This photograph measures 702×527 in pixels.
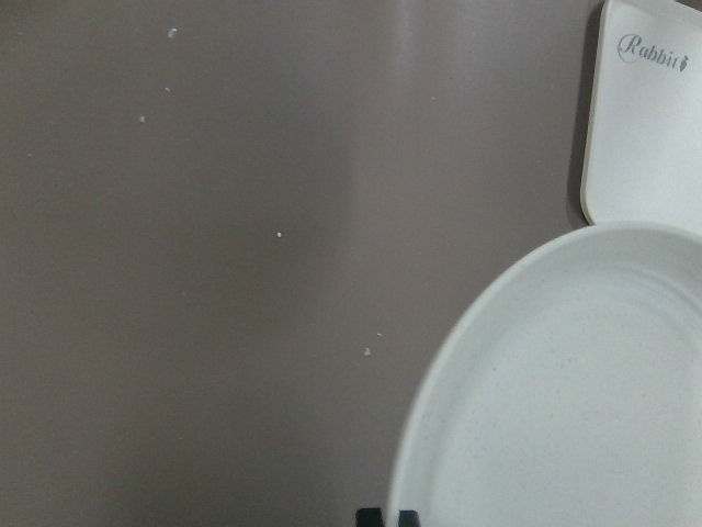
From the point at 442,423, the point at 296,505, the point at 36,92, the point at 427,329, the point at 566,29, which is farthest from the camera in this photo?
the point at 566,29

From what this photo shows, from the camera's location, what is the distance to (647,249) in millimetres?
182

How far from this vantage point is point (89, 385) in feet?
1.003

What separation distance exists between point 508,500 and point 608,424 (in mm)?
47

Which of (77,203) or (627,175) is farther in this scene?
(627,175)

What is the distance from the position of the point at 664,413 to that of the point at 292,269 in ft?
0.748

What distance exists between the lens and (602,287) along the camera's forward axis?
18.7cm

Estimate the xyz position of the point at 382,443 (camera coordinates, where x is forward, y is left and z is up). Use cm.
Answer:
(36.6, -2.2, -12.7)

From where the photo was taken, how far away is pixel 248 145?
336 mm

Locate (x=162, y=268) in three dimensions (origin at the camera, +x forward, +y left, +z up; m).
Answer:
(0.322, 0.119, -0.001)

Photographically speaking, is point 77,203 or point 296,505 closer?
point 77,203

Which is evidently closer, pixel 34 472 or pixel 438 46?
pixel 34 472

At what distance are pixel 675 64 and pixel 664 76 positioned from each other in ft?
0.063

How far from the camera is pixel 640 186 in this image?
0.442m

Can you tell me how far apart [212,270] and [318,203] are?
84mm

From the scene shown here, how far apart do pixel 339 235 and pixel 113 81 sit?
0.170 m

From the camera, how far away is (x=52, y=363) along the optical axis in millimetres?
300

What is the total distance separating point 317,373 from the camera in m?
0.351

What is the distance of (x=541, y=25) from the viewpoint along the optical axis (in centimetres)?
41.5

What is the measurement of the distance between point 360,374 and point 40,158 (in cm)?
24.3

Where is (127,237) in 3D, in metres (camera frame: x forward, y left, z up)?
(0.315, 0.138, 0.018)

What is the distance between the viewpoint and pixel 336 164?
35.5cm

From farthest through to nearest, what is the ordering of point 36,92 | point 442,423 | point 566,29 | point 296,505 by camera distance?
point 566,29
point 296,505
point 36,92
point 442,423
